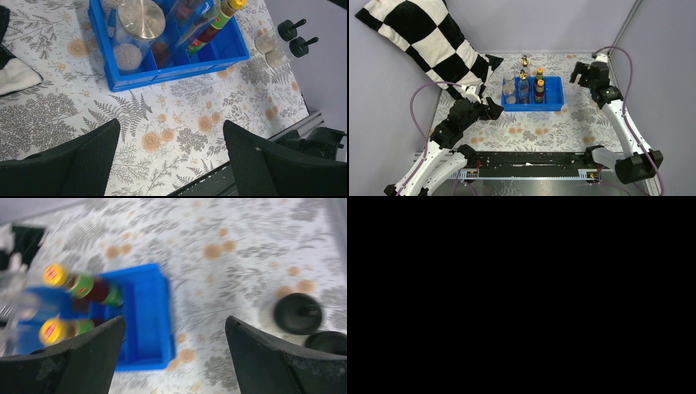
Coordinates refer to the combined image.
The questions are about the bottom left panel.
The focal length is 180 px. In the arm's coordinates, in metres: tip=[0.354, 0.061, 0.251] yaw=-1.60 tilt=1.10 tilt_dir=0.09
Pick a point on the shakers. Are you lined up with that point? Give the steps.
Shakers: pixel (96, 288)
Going straight down, the gripper lands at: (201, 329)
Offset right in the image: about -0.174 m
Offset up in the image: about 0.070 m
Image right, in the arm's axes = (cos(yaw), sin(yaw)) = (cos(-1.60), sin(-1.60)) = (-0.029, -1.000)
Image up, in the arm's axes = (-sin(yaw), cos(yaw)) = (1.000, -0.029)
Move = offset right * image right + offset up * image up = -0.174 * (-0.029, -1.000) + 0.070 * (1.000, -0.029) = (0.075, 0.172) m
Target = tip + move = (0.354, 0.061) + (0.075, 0.172) = (0.429, 0.233) m
Distance to move = sqrt(0.075^2 + 0.172^2) = 0.188 m
Lined up (within 0.02 m)? 0.188 >= 0.02, so no
